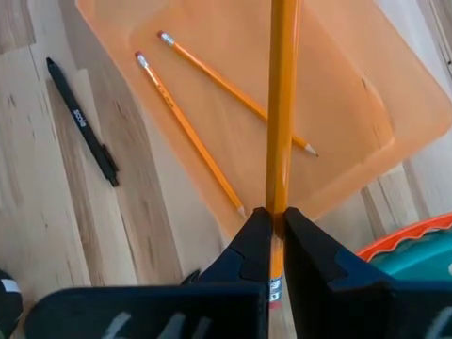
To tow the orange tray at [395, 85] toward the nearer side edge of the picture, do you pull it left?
no
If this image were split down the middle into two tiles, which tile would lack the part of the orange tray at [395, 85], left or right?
left
